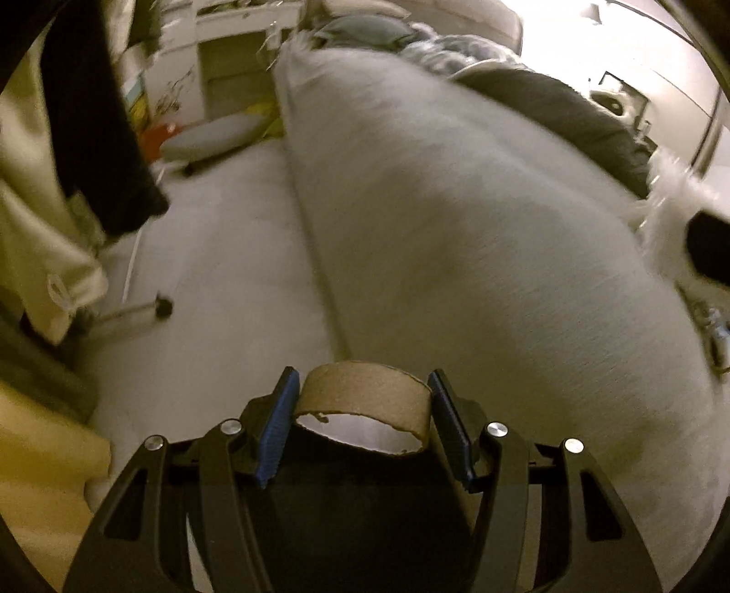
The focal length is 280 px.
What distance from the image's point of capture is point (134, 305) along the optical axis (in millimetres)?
466

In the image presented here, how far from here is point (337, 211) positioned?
0.397 m

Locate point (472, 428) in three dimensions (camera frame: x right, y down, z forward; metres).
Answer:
(0.032, 0.036, 0.071)

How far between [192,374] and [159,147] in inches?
43.64

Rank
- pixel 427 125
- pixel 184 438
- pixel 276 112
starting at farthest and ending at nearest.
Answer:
1. pixel 276 112
2. pixel 184 438
3. pixel 427 125

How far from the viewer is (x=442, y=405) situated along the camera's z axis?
8.5 cm

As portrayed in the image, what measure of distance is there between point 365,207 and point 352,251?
0.066 meters

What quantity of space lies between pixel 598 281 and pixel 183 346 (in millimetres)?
638

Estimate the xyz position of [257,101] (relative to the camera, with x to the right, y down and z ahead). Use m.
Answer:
(-0.562, -1.066, 1.126)

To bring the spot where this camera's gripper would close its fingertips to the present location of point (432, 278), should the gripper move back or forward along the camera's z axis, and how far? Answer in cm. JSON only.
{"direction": "forward", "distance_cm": 7.2}

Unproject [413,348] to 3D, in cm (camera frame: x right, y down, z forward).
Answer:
(4.1, 3.8, 23.0)

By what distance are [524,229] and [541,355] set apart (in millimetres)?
77

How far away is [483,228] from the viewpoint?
0.164 m

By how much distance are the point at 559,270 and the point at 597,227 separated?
5.9cm

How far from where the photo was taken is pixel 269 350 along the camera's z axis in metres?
0.516

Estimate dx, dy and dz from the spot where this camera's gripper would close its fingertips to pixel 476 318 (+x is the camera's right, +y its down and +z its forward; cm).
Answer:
(7.0, -2.5, 3.5)

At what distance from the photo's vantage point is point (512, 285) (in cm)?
14.5

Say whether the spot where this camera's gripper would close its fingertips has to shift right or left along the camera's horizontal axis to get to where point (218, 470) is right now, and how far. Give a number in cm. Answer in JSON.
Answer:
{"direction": "left", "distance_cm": 3.5}

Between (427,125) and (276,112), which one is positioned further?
(276,112)

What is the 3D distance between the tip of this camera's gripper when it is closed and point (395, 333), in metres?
0.133

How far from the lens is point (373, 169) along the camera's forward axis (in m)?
0.280

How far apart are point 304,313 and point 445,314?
0.419m

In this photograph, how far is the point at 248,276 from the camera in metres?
0.608

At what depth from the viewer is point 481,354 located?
0.160 m

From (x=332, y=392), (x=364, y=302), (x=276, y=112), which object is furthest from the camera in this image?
(x=276, y=112)

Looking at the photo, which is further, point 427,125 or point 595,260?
point 427,125
